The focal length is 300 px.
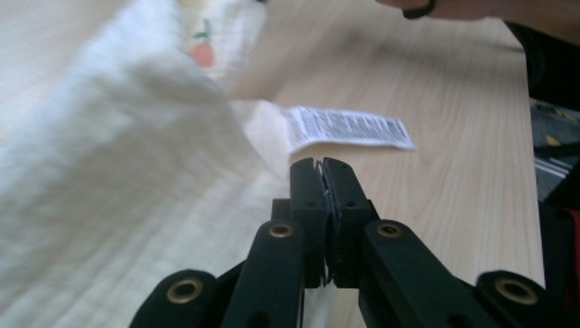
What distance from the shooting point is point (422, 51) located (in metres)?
0.275

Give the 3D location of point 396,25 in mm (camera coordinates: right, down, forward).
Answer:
(107, -141, 299)

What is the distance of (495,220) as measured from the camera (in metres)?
0.170

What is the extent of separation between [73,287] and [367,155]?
163mm

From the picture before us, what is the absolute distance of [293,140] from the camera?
0.185 metres

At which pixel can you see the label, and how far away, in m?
(349, 126), 0.200 m

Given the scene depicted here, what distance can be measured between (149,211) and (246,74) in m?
0.134

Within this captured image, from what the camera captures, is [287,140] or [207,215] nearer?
[207,215]

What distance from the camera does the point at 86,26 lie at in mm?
233

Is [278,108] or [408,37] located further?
[408,37]

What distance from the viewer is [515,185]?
18.8 cm

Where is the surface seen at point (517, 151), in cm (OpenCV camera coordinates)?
(16.1, -0.9, 20.8)

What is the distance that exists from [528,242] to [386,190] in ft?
0.272

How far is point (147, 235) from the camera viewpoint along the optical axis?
0.118 metres

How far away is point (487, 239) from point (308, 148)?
112mm

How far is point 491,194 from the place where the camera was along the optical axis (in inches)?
7.15

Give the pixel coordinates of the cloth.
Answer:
[116, 179]

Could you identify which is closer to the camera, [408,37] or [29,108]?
[29,108]

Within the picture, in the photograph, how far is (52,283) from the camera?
110mm
